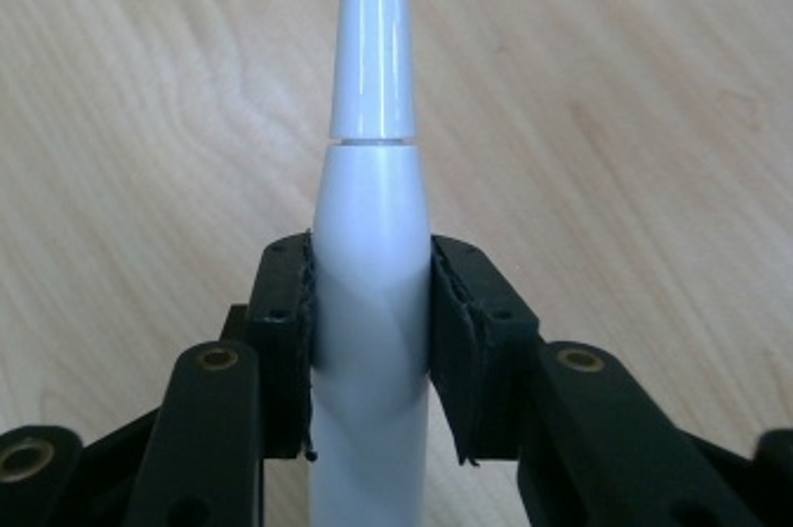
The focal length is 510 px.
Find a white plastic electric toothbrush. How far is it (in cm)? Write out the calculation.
Pixel: (370, 224)
Edge pixels: (313, 244), (429, 245)
Apparent span = √((429 − 313)² + (245 − 244)²) = 116 px
Real span ≈ 2.0 cm
Distance from the camera = focal length × real span / apparent span = 510 × 2.0 / 116 = 8.8 cm
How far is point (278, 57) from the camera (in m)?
0.199
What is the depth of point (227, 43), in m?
0.199
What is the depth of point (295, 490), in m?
0.174
